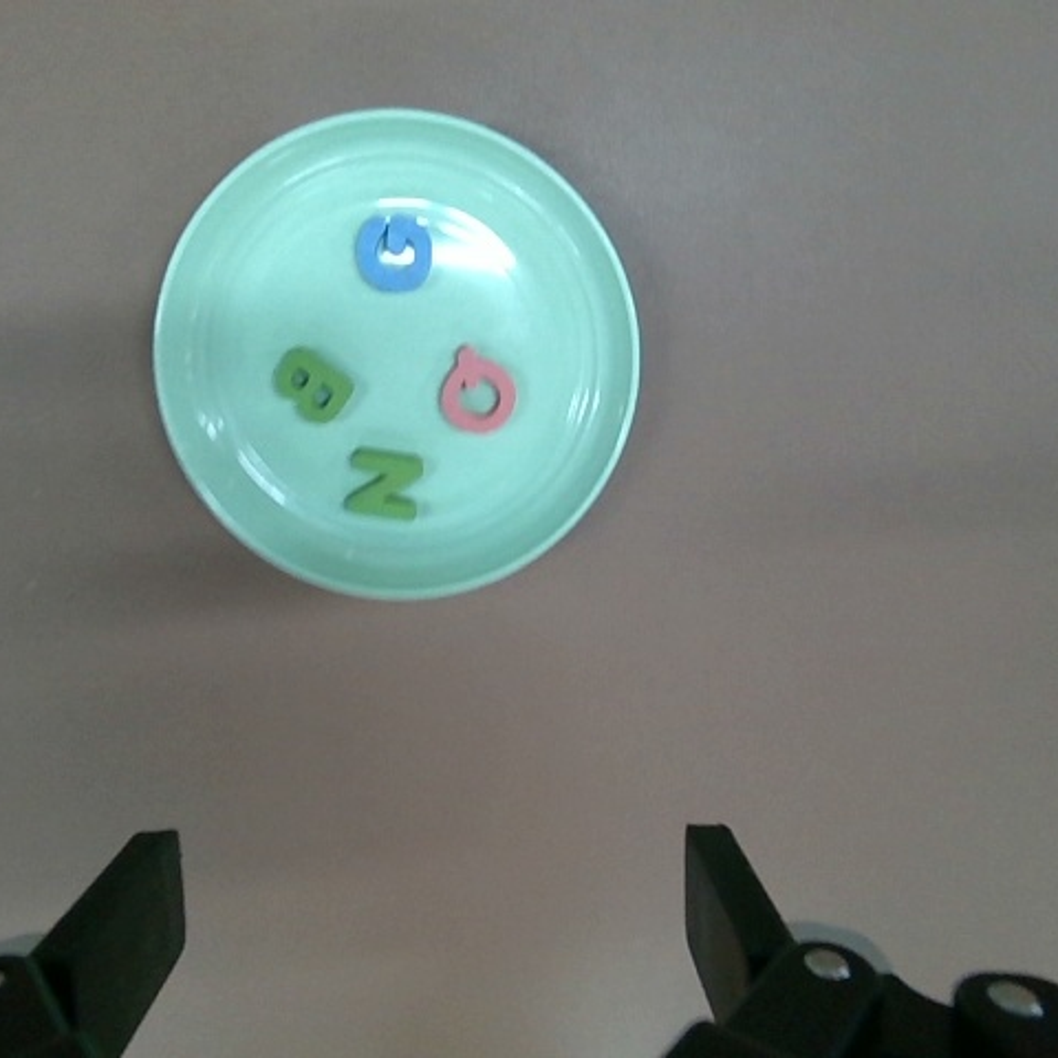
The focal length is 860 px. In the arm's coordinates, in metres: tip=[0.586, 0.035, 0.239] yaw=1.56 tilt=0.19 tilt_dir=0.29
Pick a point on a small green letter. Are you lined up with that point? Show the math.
Small green letter: at (305, 375)
Spot straight below the gripper: (430, 514)
Offset right in the image ≈ -0.052 m
Offset up in the image ≈ 0.062 m
Image right, in the arm's axes = (cos(yaw), sin(yaw)) = (cos(1.56), sin(1.56)) = (0.011, 1.000)
Image up, in the arm's axes = (-sin(yaw), cos(yaw)) = (-1.000, 0.011)
Move = offset right * image right + offset up * image up = -0.052 * (0.011, 1.000) + 0.062 * (-1.000, 0.011) = (-0.063, -0.051) m
Target = tip + move = (0.586, 0.035) + (-0.063, -0.051) = (0.523, -0.016) m
Length of the move = sqrt((-0.063)^2 + (-0.051)^2) = 0.081 m
Lined up (within 0.02 m)? 0.081 >= 0.02, so no
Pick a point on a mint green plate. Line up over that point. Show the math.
Mint green plate: at (525, 285)
Spot straight below the gripper: (430, 514)
Offset right in the image ≈ 0.043 m
Offset up in the image ≈ 0.098 m
Image right, in the arm's axes = (cos(yaw), sin(yaw)) = (cos(1.56), sin(1.56)) = (0.011, 1.000)
Image up, in the arm's axes = (-sin(yaw), cos(yaw)) = (-1.000, 0.011)
Move = offset right * image right + offset up * image up = 0.043 * (0.011, 1.000) + 0.098 * (-1.000, 0.011) = (-0.098, 0.044) m
Target = tip + move = (0.586, 0.035) + (-0.098, 0.044) = (0.488, 0.079) m
Length of the move = sqrt((-0.098)^2 + 0.044^2) = 0.107 m
Lined up already (within 0.02 m)? 0.107 >= 0.02, so no
